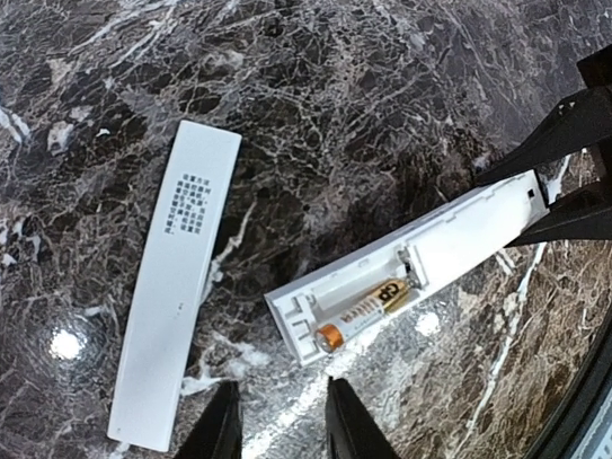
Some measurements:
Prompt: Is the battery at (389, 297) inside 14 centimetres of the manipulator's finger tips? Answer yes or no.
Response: Yes.

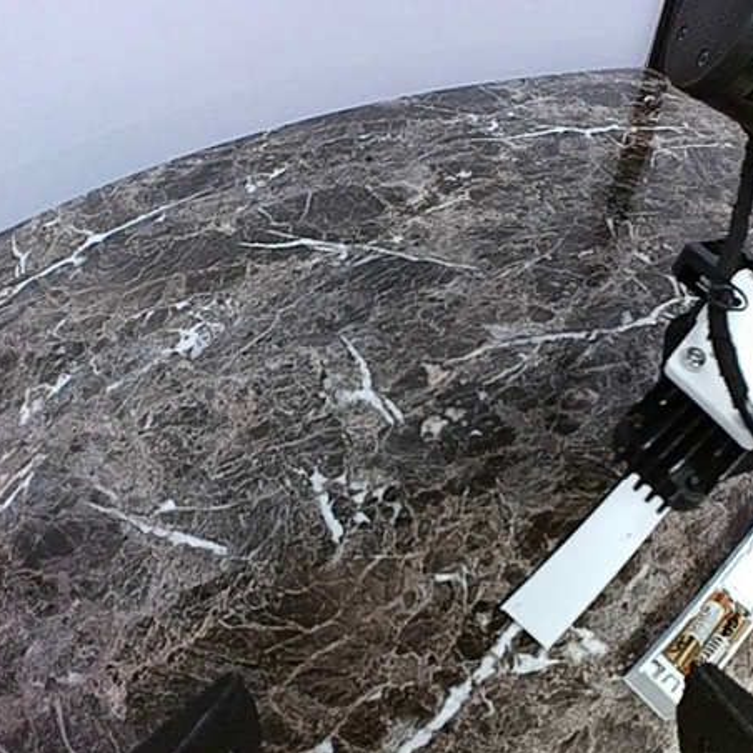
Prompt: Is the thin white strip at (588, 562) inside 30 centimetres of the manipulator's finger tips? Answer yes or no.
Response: Yes.

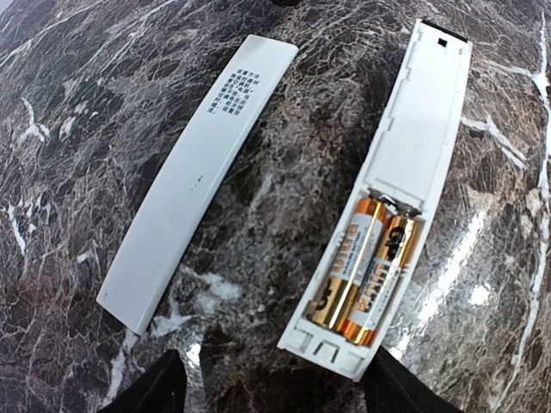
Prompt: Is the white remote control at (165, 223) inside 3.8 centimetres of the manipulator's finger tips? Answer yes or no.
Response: No.

